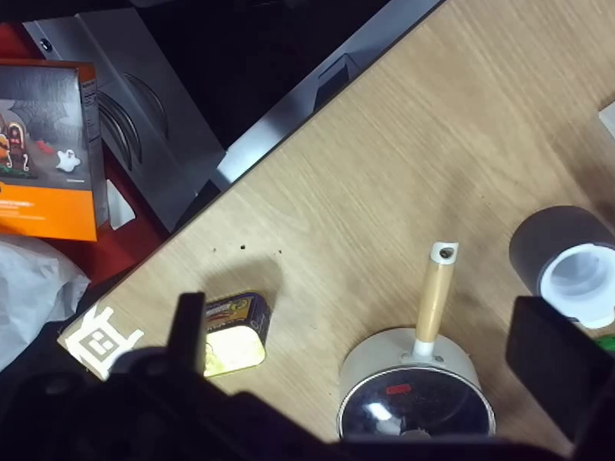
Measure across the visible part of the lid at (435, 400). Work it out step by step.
Physical span ≈ 15.0 cm
Edge pixels: (344, 400), (486, 400)
Span in the image = 486 - 344 = 142 px
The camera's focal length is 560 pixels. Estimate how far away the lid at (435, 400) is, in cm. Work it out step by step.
Distance = focal length · physical span / span in the image = 560 · 15.0 / 142 = 59.2 cm
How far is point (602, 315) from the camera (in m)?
0.54
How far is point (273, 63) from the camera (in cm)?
134.9
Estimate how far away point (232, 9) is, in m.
1.31
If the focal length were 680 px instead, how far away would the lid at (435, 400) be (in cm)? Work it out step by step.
Distance = focal length · physical span / span in the image = 680 · 15.0 / 142 = 71.8 cm
